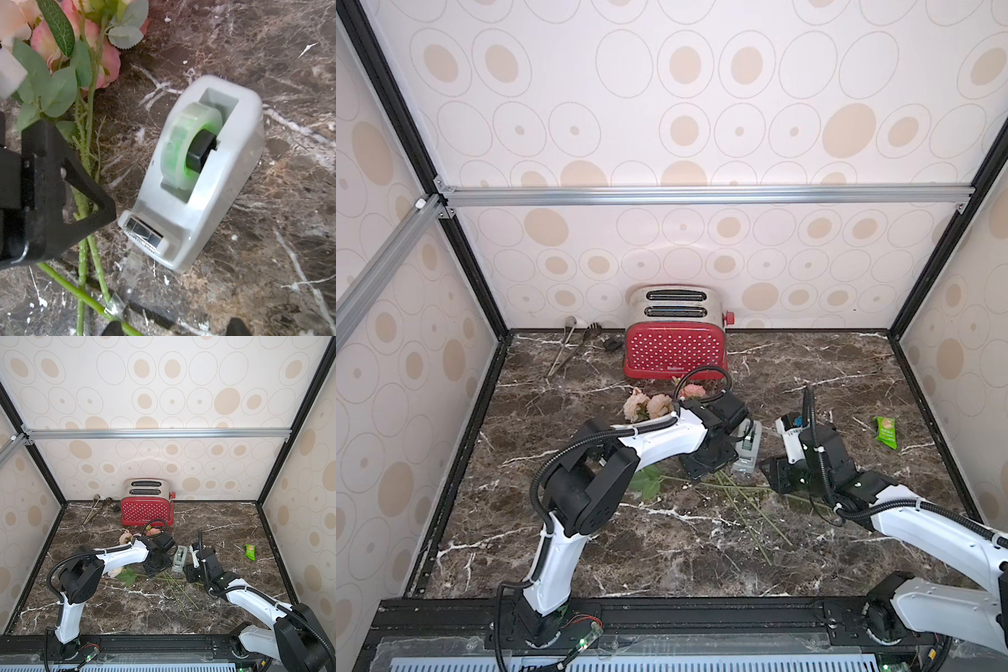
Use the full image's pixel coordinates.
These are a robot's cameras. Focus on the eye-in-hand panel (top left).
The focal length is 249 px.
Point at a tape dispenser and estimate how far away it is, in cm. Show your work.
Pixel: (205, 170)
Edges: (145, 252), (243, 87)
Size in pixels = √((243 − 145)² + (252 − 87)²) = 192 px
True size ≈ 11.1 cm
Depth = focal length × true size / size in pixels = 249 × 11.1 / 192 = 14.4 cm
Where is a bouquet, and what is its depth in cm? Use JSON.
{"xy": [66, 28], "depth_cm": 19.6}
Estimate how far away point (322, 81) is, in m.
0.190
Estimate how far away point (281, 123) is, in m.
0.189
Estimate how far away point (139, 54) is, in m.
0.248
